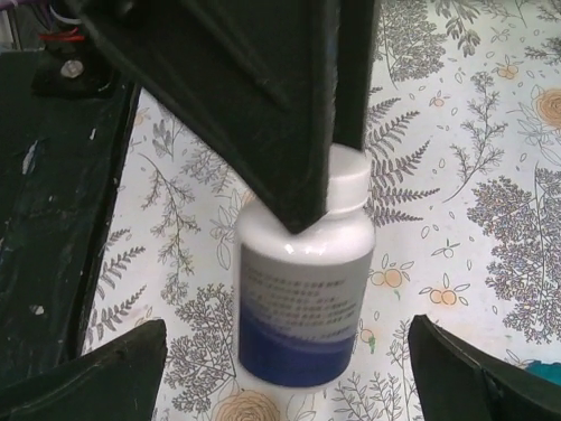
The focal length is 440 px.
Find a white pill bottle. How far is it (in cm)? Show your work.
Position in the image: (299, 284)
Edges: (234, 267), (368, 267)
Size in the image = 368 − 234 = 134 px
Physical size ≈ 4.6 cm
Distance from the camera = focal length × physical size / size in the image = 440 × 4.6 / 134 = 15.1 cm
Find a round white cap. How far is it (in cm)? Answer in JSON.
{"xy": [349, 167], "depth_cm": 13.8}
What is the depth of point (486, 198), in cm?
30.5
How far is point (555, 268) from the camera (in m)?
0.281
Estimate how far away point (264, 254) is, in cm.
13.9
